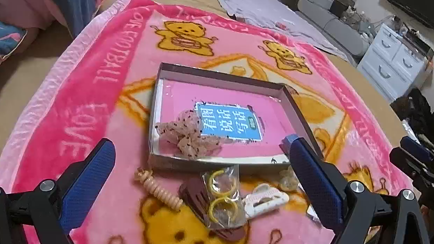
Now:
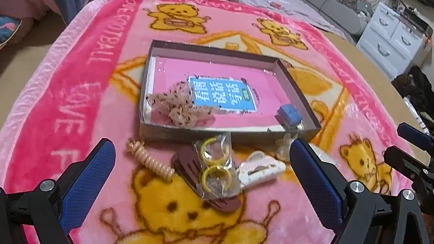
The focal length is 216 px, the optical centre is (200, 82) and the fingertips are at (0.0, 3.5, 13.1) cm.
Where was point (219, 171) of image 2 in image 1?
[226, 203]
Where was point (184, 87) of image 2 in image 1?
[193, 116]
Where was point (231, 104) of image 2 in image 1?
[237, 133]
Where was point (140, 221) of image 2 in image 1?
out of view
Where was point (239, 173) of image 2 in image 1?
[245, 205]
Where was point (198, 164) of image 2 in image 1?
[206, 196]
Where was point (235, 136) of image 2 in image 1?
[242, 168]
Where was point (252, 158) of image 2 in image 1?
[258, 190]
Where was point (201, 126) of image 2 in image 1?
[208, 156]
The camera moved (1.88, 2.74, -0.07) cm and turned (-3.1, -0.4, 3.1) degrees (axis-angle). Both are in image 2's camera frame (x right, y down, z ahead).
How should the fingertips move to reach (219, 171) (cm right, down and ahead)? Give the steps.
Same point in image 1: (226, 203)
Lens distortion: too large to triangulate
Depth ≈ 24.5 cm
Right of the camera ≈ 2.2 cm
Down from the camera ≈ 10.8 cm
From the fingertips = (right, down, depth) − fingertips = (2.2, 10.8, 24.5) − (0.0, 3.5, 13.1) = (2.2, 7.3, 11.4) cm
If I closed now, would that point be between the fingertips? no
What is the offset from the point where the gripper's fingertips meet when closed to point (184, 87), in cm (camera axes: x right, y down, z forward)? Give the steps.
Same point in image 1: (193, 116)
Lens distortion: small
Corrected for the turn = (193, 116) rotated by (3.1, 0.4, -3.1) degrees = (196, 104)
Parallax in y = 104 − 87 = 17 px
Pixels from centre = 104 − 82 = 22 px
Depth = (focal length × move down − pixels from centre × move ahead) ÷ parallax = (216 × 2.74 − 22 × (-0.07)) ÷ 17 = (591.84 − (-1.54)) ÷ 17 = 593.38 ÷ 17 = 34.9 cm
Right of the camera = (x − centre x) × depth ÷ focal length = (184 − 200) × 34.9 ÷ 216 = -2.6 cm
Down from the camera = (y − centre y) × depth ÷ focal length = (87 − 82) × 34.9 ÷ 216 = 0.8 cm
From the fingertips = (right, down, depth) − fingertips = (-2.6, 0.8, 34.9) − (0.0, 3.5, 13.1) = (-2.6, -2.7, 21.8) cm
If I closed now, would that point be between the fingertips? no
